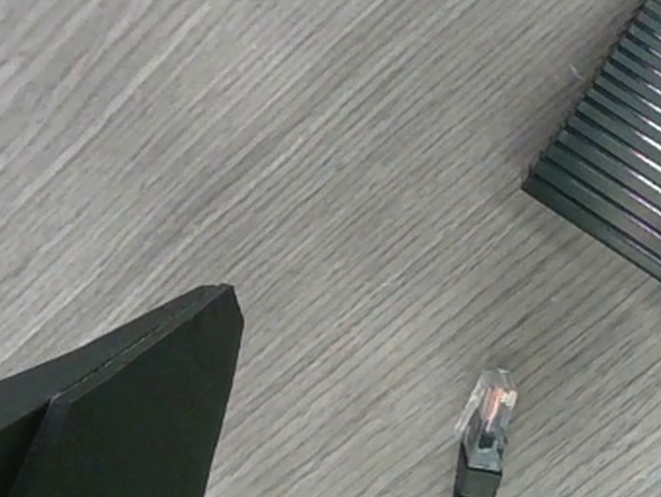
What's the distance between point (130, 472) and point (245, 144)? In centimeters, please. No need to be exact. Write numbers in words.
Answer: Eleven centimetres
How far is point (615, 299) away from point (541, 169)? In centimeters, please. No need to be exact. Write numbers in words.
Answer: Five centimetres
How much distance separates the camera from point (541, 169)? In centimeters, please. No need to be exact. Write numbers in words.
Answer: Seventeen centimetres
Point (592, 251) is how far from the camera? In centimeters, please. No need to be exact. Write numbers in words.
Answer: Nineteen centimetres
Please estimate how far point (592, 251) lies from point (66, 478). In centimeters, please. No need to be exact. Write numbers in words.
Answer: Thirteen centimetres
Estimate how far from the lens point (245, 144) is. In centimeters, please. No need to be exact. Write numbers in words.
Answer: Twenty-one centimetres
